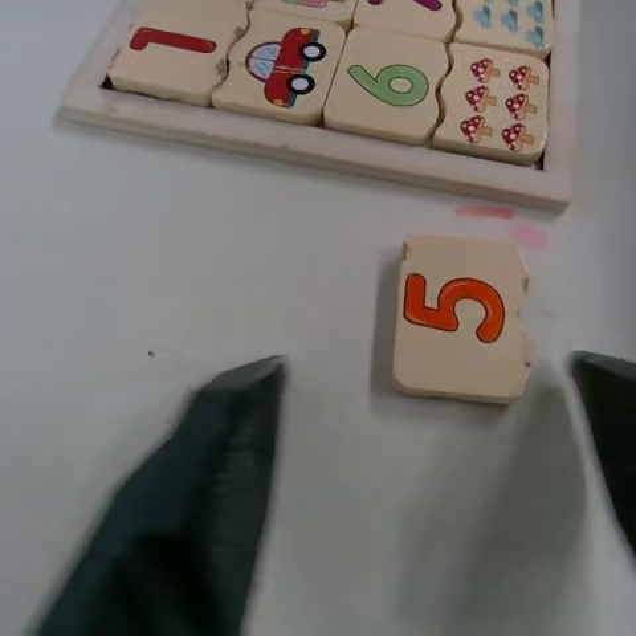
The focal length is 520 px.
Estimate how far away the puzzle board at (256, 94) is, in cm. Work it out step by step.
Real size: about 13.0 cm
Opposite edges: (68, 89), (576, 105)
Apparent size = sqrt((576 - 68)^2 + (105 - 89)^2) = 508 px
Depth = focal length * real size / apparent size = 520 * 13.0 / 508 = 13.3 cm
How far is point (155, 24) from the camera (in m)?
0.13
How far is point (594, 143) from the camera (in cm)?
13.6
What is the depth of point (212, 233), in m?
0.12
